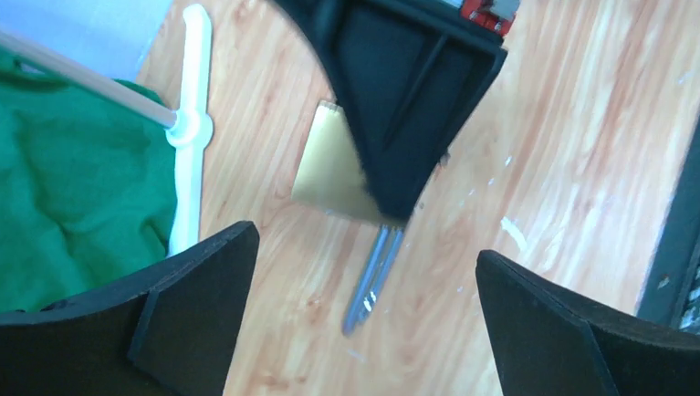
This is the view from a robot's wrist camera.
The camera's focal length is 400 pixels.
[request] Estimate the extra distance from the camera to point (270, 275) compared with point (511, 136).
a: 0.042 meters
b: 0.063 meters
[reply] b
[request] How far into the scene is point (300, 89), counting from the camera?
a: 0.254 meters
b: 0.497 meters
[reply] b
[request] What's the camera depth reading for point (361, 20)?
a: 0.136 meters
b: 0.047 meters
c: 0.080 meters
[reply] a
[request] How far apart, point to point, are point (300, 89) and point (270, 275)?
a: 0.158 meters
b: 0.230 meters
[reply] b
